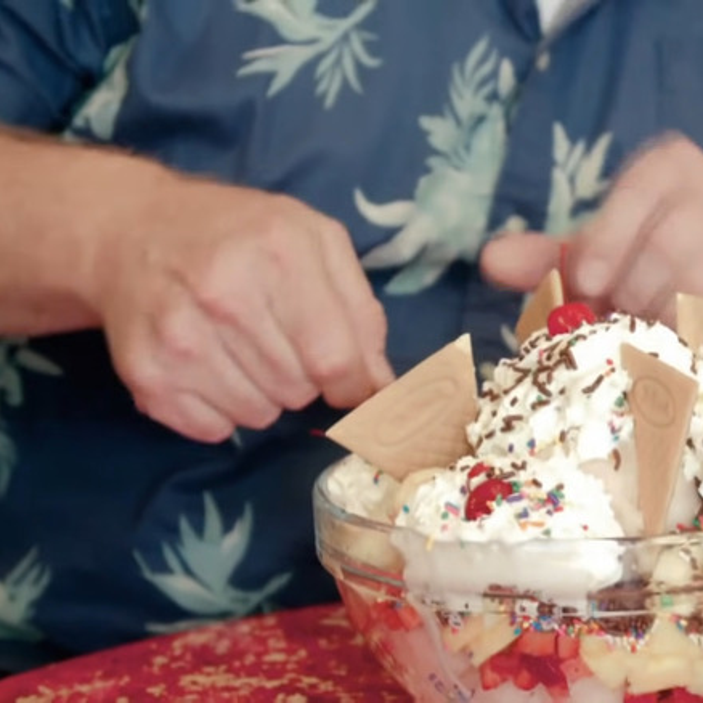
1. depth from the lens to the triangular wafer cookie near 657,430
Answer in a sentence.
In camera coordinates, the triangular wafer cookie near 657,430 has a depth of 663 mm.
